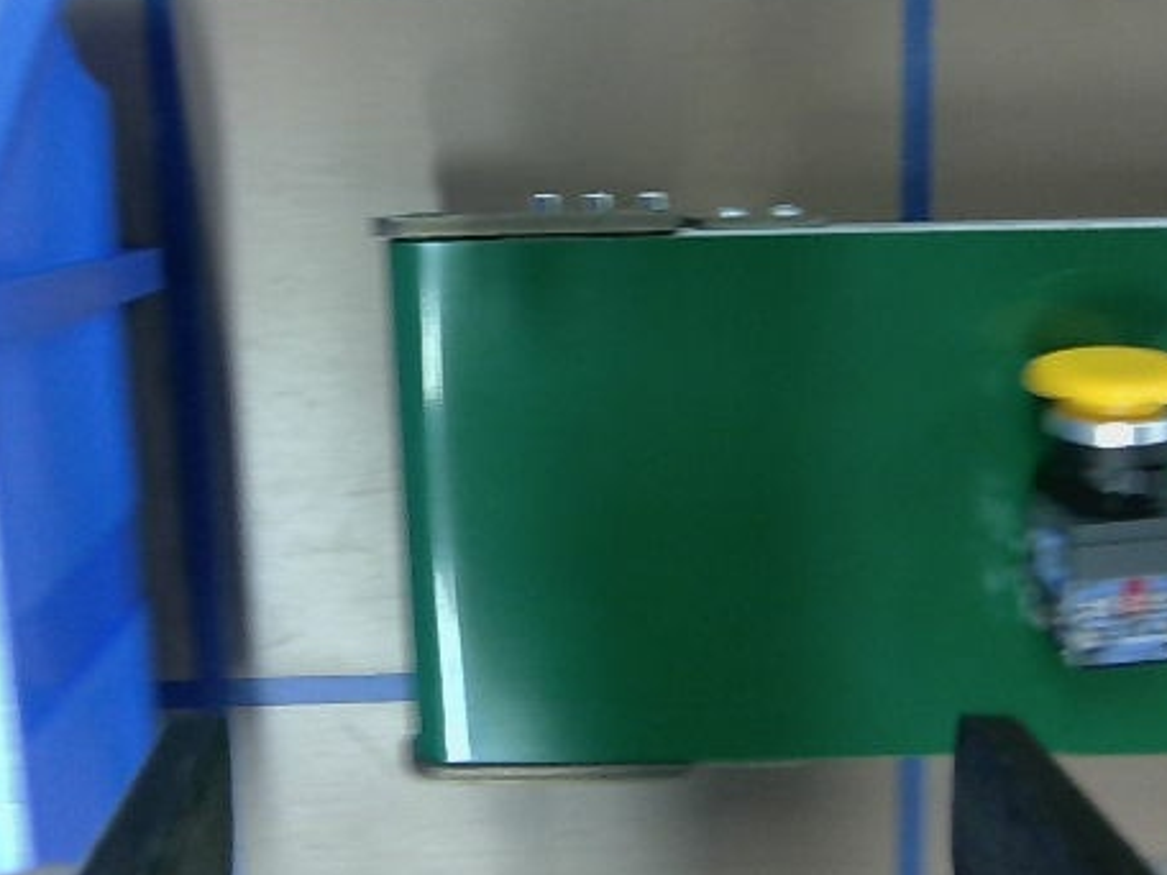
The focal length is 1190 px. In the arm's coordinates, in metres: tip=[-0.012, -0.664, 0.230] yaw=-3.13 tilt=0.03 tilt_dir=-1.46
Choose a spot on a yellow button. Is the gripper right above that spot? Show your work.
Yellow button: at (1099, 385)
Where the gripper would land: (562, 469)
Offset right in the picture ≈ 0.140 m
Offset up in the picture ≈ 0.023 m
Picture right, in the arm's axes = (cos(yaw), sin(yaw)) = (cos(-3.13), sin(-3.13)) = (-1.000, -0.012)
Picture up, in the arm's axes = (-sin(yaw), cos(yaw)) = (0.012, -1.000)
Move = offset right × picture right + offset up × picture up = 0.140 × (-1.000, -0.012) + 0.023 × (0.012, -1.000) = (-0.140, -0.025) m
Target = tip + move = (-0.012, -0.664) + (-0.140, -0.025) = (-0.152, -0.689) m
Distance to move = √((-0.140)² + (-0.025)²) = 0.142 m
Lined up (within 0.02 m)? 0.142 ≥ 0.02, so no
